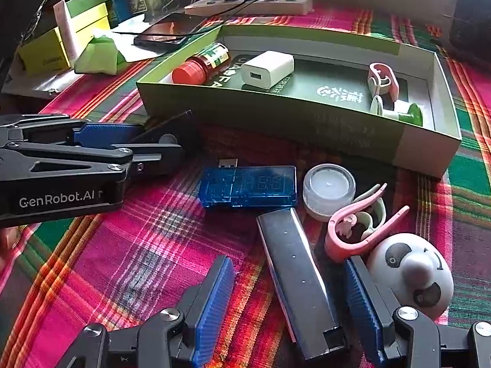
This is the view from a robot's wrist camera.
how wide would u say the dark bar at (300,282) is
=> 21 mm
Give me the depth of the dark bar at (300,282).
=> 110 mm
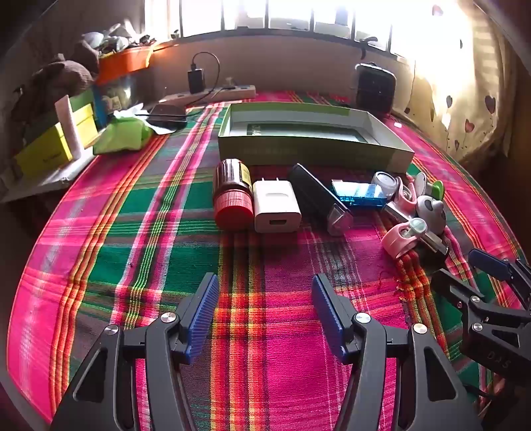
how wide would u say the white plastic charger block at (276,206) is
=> 31 mm
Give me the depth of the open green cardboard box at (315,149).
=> 197 mm
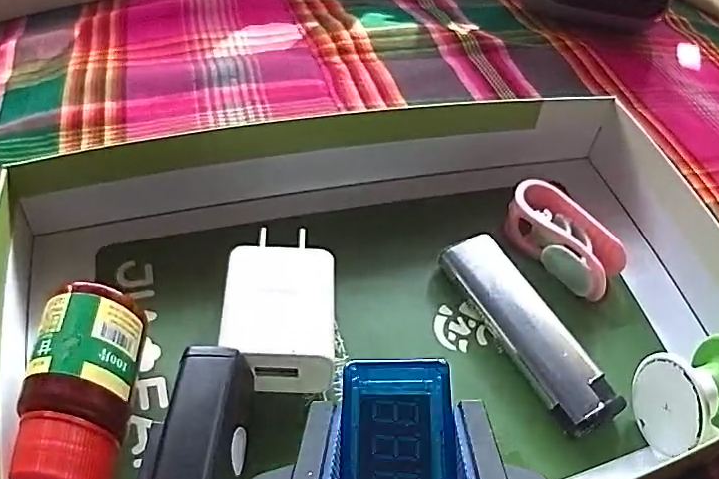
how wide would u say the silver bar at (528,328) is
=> 21 mm
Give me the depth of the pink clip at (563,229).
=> 210 mm
